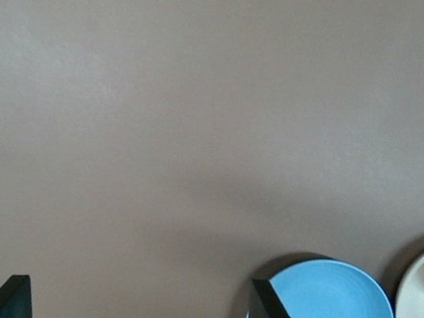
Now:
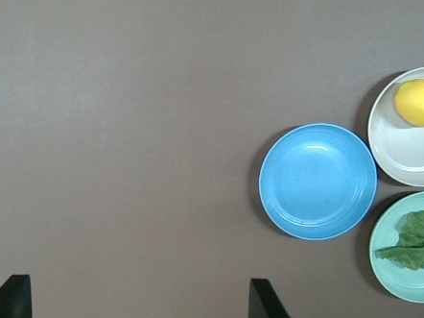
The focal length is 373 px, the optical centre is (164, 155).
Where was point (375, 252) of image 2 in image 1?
out of view
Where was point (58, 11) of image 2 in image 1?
[71, 9]
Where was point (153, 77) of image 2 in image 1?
[164, 135]
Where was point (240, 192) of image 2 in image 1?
[220, 310]
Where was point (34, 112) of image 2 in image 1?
out of view
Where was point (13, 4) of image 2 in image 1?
out of view
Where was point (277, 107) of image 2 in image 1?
[301, 223]
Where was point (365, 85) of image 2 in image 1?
[412, 232]
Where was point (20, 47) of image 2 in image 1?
[7, 37]
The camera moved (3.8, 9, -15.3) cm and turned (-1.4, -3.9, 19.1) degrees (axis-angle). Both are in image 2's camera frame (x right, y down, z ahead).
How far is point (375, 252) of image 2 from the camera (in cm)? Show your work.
Same point in image 1: out of view, so can't triangulate
Estimated depth ≈ 64.3 cm
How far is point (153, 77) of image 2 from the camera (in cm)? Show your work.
Same point in image 1: (164, 135)
Lens distortion: small
Corrected for the turn = (164, 135) rotated by (1.4, 3.9, -19.1) degrees = (181, 123)
Disparity in y = 123 - 77 = 46 px
Pixels from centre = 123 - 155 = -32 px
Depth = (focal length · move down - pixels from centre · move ahead) / disparity = (373 · 9 - (-32) · (-15.3)) / 46 = (3357 - 489.6) / 46 = 2867.4 / 46 = 62.3 cm
